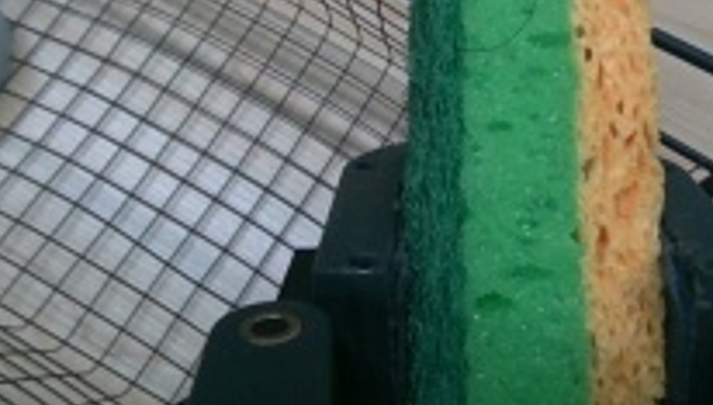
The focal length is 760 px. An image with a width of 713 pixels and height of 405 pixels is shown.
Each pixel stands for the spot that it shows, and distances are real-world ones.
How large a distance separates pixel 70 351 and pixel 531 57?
0.221m

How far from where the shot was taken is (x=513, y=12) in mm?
74

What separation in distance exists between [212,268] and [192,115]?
0.057 metres

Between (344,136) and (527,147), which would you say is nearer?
(527,147)

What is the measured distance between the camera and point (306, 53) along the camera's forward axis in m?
0.284

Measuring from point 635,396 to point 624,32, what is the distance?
0.036 meters

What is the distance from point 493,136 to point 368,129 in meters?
0.204

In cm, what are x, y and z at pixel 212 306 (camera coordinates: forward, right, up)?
(25.8, -4.6, -3.4)

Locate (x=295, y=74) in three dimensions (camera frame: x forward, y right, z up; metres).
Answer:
(0.281, -0.022, 0.048)

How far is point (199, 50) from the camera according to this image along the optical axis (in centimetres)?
28.6

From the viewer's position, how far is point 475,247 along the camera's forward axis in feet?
0.230

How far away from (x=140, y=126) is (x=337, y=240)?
0.212 meters

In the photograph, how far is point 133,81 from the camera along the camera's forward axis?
28.3 cm

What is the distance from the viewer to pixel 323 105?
0.909ft

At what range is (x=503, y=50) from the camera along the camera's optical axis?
0.073 metres

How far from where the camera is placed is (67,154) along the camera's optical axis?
27.6 cm

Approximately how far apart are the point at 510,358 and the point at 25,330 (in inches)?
8.89

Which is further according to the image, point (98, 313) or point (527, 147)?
point (98, 313)

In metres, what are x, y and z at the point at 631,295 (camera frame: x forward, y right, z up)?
(0.070, 0.026, -0.009)

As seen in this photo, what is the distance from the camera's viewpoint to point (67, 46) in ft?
0.944

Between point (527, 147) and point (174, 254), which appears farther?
point (174, 254)
